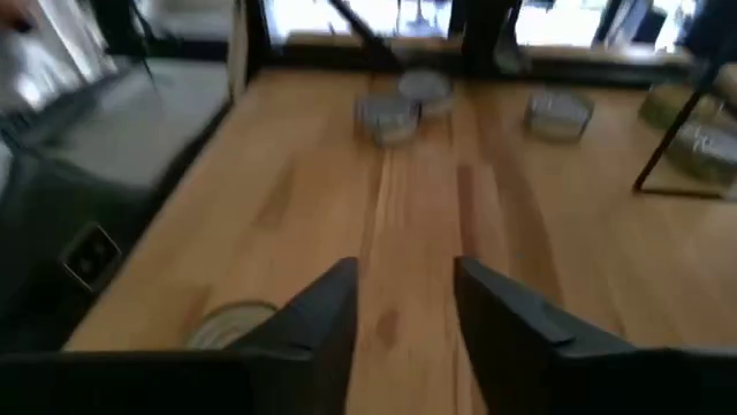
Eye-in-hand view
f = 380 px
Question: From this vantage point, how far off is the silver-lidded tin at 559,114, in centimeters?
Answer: about 47.7 centimeters

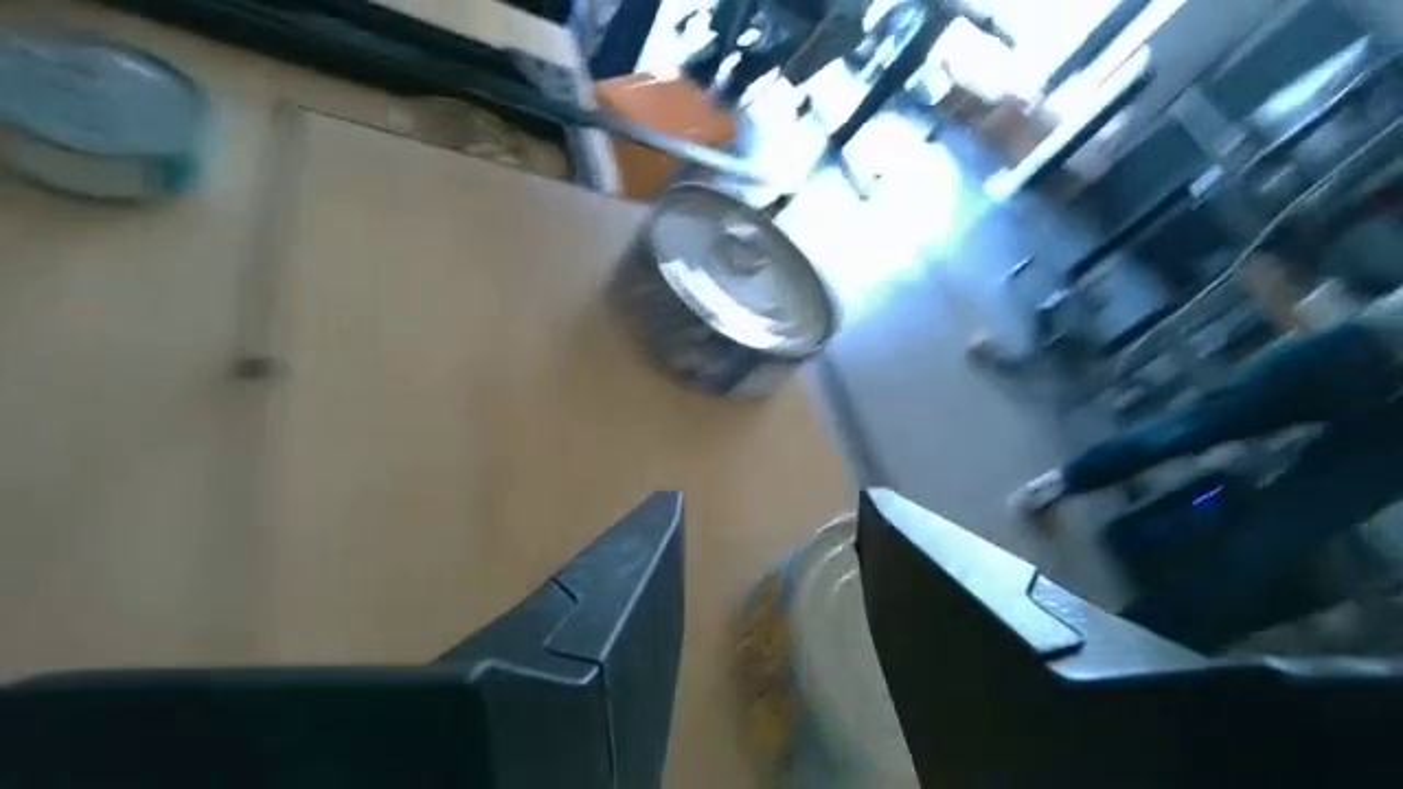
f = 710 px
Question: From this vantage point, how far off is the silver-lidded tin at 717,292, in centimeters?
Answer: about 25.4 centimeters

